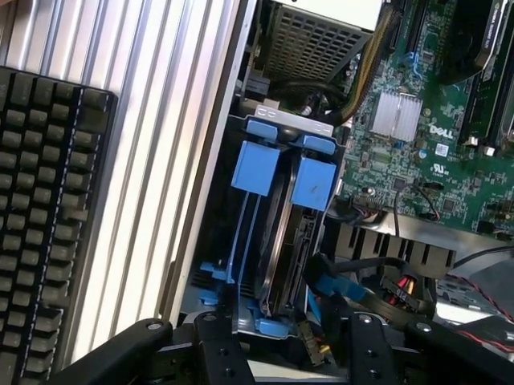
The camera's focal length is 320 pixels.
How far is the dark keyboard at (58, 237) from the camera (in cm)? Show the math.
Real span ≈ 25.3 cm
Edge pixels: (58, 80), (58, 348)
Span in pixels = 348 - 80 = 268 px
Depth = focal length × real span / span in pixels = 320 × 25.3 / 268 = 30.2 cm
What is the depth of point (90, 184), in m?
0.30
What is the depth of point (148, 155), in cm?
32.5
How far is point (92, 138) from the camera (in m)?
0.28
